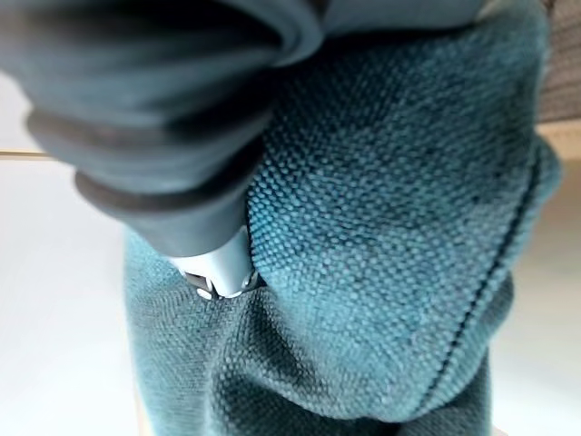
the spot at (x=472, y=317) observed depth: 8.0 cm
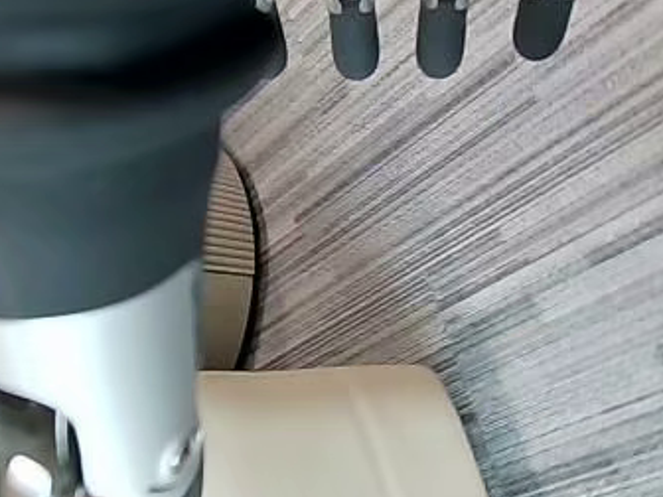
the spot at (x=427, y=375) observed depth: 72.9 cm
